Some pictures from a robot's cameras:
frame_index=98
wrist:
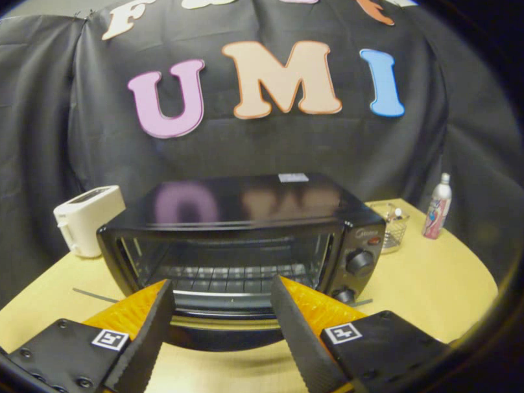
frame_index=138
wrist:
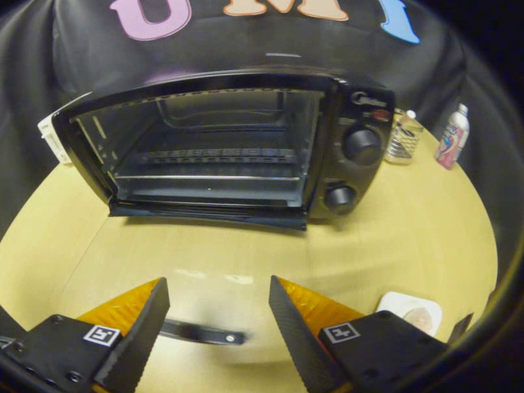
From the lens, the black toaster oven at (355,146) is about 6 inches away.
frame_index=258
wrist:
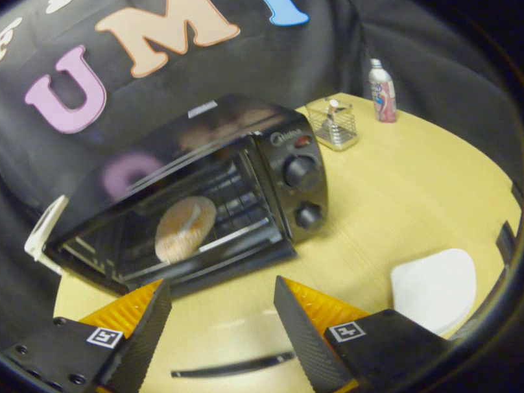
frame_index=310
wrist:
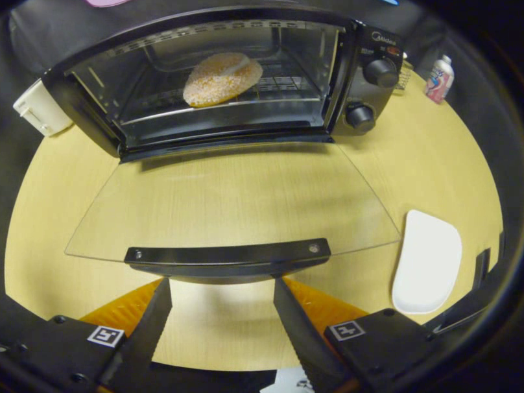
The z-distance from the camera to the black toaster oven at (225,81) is 7 inches.
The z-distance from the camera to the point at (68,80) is 4 inches.
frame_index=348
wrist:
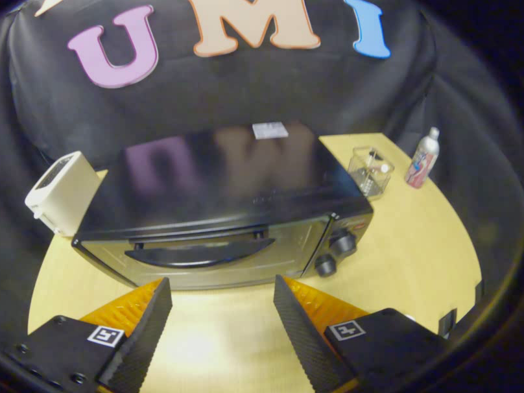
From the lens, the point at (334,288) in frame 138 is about 9 inches away.
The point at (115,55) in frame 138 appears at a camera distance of 17 inches.
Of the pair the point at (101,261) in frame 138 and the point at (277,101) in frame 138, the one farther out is the point at (277,101) in frame 138.
